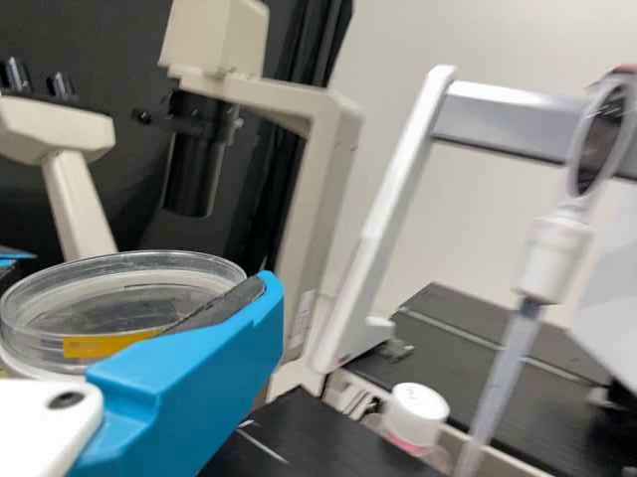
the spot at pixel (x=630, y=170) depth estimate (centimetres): 30.7
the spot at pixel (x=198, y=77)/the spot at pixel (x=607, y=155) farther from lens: spot at pixel (x=198, y=77)
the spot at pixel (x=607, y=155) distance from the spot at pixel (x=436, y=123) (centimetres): 13.9
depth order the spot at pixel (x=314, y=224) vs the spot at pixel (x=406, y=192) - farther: spot at pixel (x=406, y=192)
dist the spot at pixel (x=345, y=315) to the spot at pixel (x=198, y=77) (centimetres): 23.7
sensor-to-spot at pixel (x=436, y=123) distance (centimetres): 39.8
